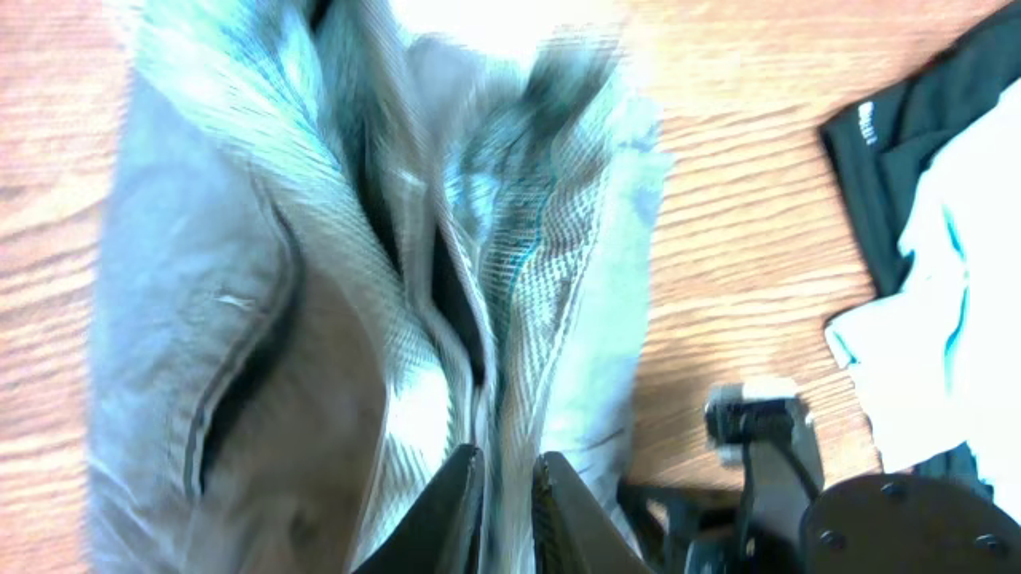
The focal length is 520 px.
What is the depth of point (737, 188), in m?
0.351
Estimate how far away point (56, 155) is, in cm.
24.0
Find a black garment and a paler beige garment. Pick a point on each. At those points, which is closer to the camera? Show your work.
Black garment: pixel (884, 136), depth: about 36.8 cm
Paler beige garment: pixel (374, 281), depth: about 26.4 cm
Compare the depths: 26.4 < 36.8
Closer: paler beige garment
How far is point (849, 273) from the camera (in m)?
0.385
